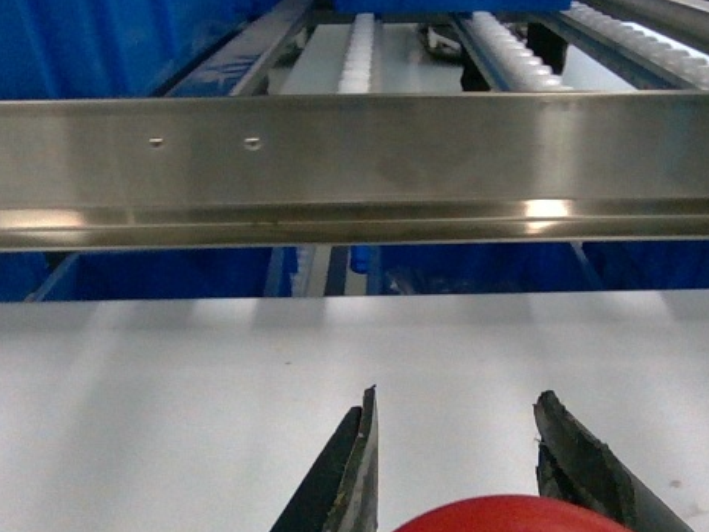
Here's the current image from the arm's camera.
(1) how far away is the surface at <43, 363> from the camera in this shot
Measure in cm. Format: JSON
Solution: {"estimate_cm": 46.4}
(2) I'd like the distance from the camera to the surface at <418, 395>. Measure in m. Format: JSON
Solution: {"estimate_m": 0.416}
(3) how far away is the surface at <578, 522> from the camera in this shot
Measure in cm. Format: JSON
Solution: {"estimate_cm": 6.9}
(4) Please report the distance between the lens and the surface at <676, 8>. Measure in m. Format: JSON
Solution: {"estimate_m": 0.748}
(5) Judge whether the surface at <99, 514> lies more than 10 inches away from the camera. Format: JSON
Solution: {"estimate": true}
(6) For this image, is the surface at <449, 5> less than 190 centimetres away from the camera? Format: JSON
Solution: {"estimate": true}
